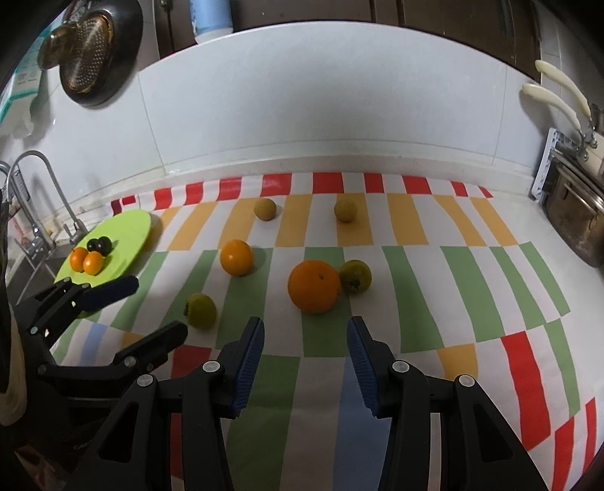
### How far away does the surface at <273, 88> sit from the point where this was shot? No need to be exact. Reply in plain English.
The camera is 251 mm from the surface at <273, 88>.

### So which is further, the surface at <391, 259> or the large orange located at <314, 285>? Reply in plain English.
The surface at <391, 259> lies farther out.

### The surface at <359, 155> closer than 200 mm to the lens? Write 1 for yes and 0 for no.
0

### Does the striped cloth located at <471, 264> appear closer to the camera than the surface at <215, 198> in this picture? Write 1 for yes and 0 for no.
1

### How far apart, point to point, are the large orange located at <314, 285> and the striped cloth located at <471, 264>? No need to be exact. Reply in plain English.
Roughly 173 mm in a straight line.

